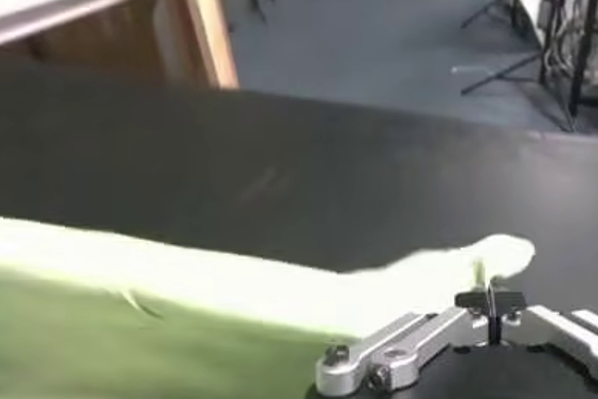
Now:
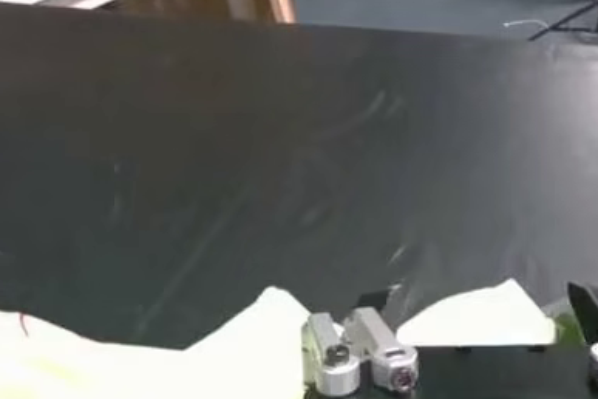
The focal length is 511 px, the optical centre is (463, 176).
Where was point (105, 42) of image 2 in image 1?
out of view
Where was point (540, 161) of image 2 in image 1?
[413, 251]
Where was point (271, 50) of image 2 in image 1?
[167, 114]
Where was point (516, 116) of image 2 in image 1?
[401, 200]
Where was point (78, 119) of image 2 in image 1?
out of view
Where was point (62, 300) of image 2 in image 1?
out of view
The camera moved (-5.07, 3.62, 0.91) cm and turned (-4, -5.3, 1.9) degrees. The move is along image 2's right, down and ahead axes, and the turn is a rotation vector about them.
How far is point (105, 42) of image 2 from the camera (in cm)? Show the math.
Same point in image 1: out of view, so can't triangulate
Depth: about 50.7 cm
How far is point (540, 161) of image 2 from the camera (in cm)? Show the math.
Same point in image 1: (413, 251)
Lens distortion: small
With the camera's turn undone = (413, 251) rotated by (4, 5.3, -1.9) degrees = (463, 215)
Shift in x = 463 - 540 = -77 px
Pixels from centre = 463 - 463 = 0 px
Depth = (focal length * move right - pixels from centre * move ahead) / shift = (511 * (-5.07) - 0 * 0.91) / (-77) = (-2590.77 - 0) / (-77) = -2590.77 / (-77) = 33.6 cm
